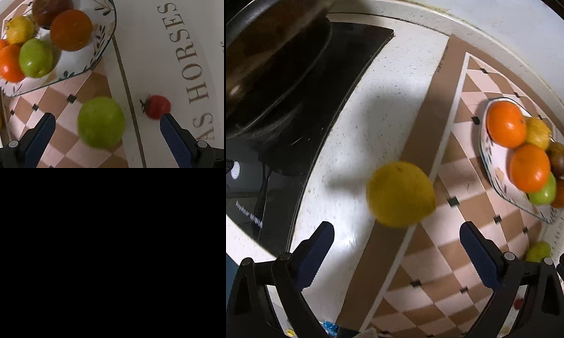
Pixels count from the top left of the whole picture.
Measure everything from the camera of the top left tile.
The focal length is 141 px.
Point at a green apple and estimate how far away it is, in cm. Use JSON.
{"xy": [100, 121], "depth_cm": 13.7}
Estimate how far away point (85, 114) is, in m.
0.15
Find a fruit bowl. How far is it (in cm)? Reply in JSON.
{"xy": [101, 48], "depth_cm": 17.0}
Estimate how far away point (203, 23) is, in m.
0.15
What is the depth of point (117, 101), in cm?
18.3
